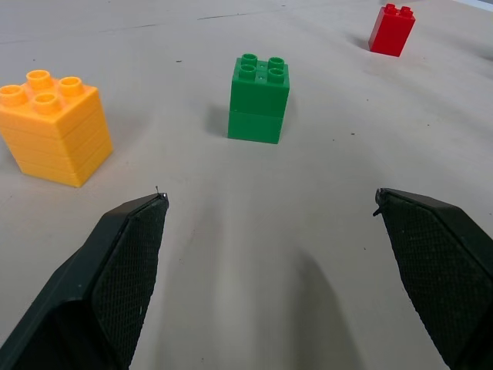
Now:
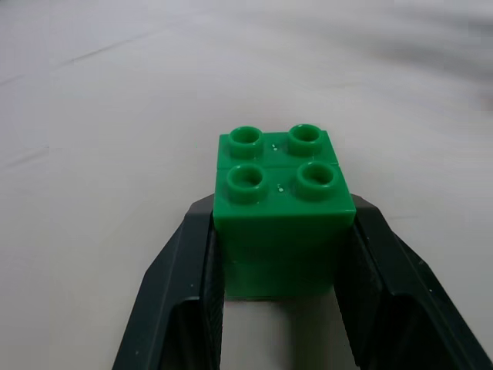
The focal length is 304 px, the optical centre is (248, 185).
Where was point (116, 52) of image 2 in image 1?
[244, 24]
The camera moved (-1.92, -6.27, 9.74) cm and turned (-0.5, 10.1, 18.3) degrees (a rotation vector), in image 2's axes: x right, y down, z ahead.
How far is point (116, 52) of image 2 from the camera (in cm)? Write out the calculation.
Match in image 1: (244, 24)
Lens distortion: small
Without the rotation = (244, 24) rotated by (0.5, -10.1, -18.3) degrees = (137, 34)
Parallax in x = 137 - 116 = 21 px
Pixels from centre = 137 - 248 = -111 px
Depth = (focal length · move right - pixels from centre · move ahead) / parallax = (304 · (-1.92) - (-111) · 9.74) / 21 = (-583.68 - (-1081.14)) / 21 = 497.46 / 21 = 23.7 cm
